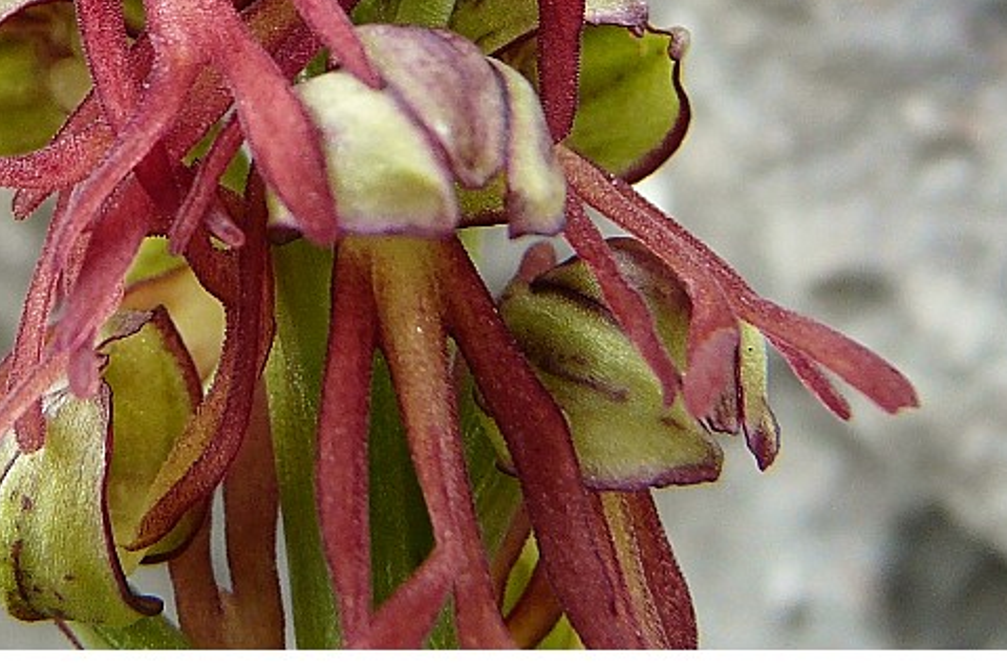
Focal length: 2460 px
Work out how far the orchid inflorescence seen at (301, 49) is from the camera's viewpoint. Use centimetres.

6.6 centimeters

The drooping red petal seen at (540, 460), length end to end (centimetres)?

1.2 centimeters

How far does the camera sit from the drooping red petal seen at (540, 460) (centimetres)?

6.5 centimeters

